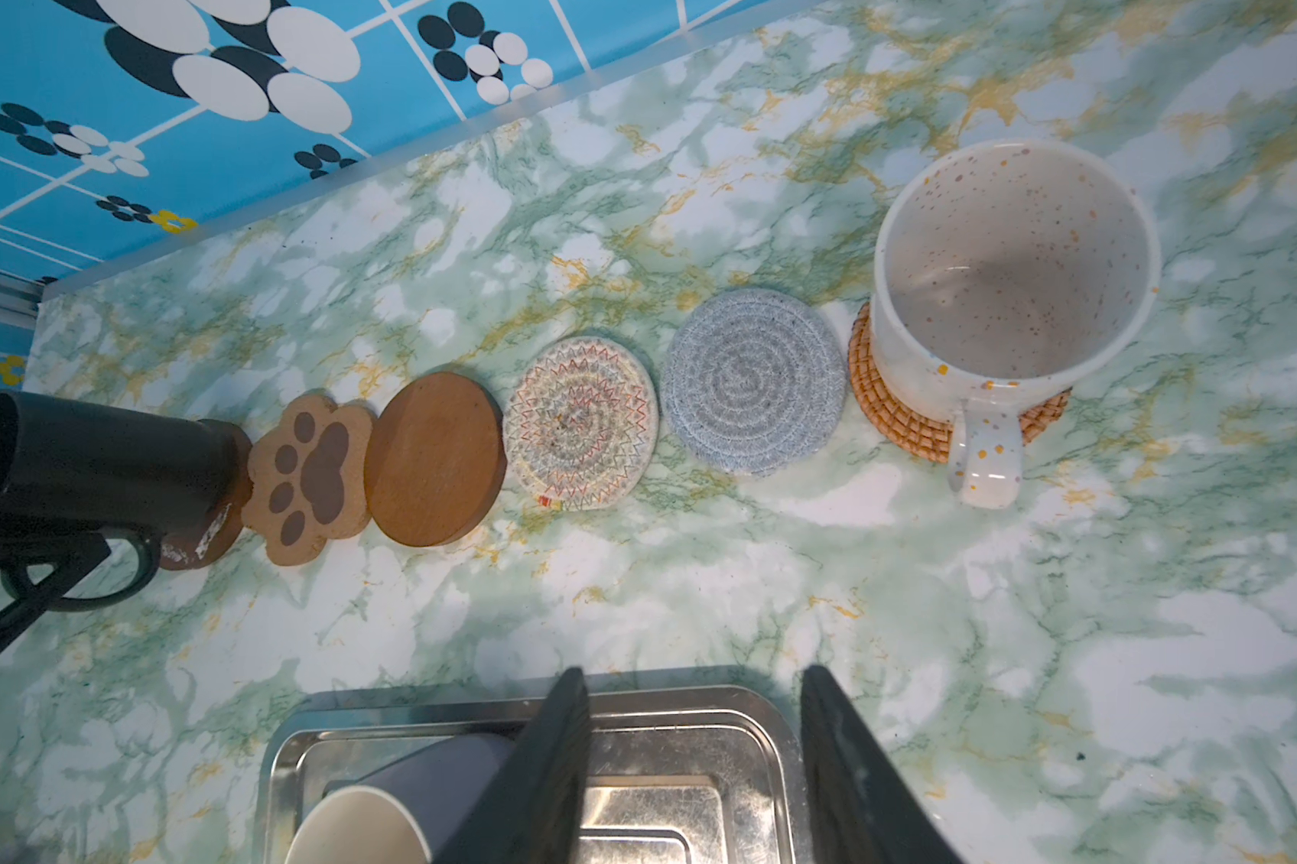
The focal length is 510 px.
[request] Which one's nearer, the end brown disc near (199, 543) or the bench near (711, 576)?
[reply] bench
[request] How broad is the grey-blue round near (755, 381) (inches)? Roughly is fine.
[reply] 4
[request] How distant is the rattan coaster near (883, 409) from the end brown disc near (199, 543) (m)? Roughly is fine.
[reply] 0.49
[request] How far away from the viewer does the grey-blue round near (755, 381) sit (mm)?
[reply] 298
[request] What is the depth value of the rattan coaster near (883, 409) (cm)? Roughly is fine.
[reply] 28
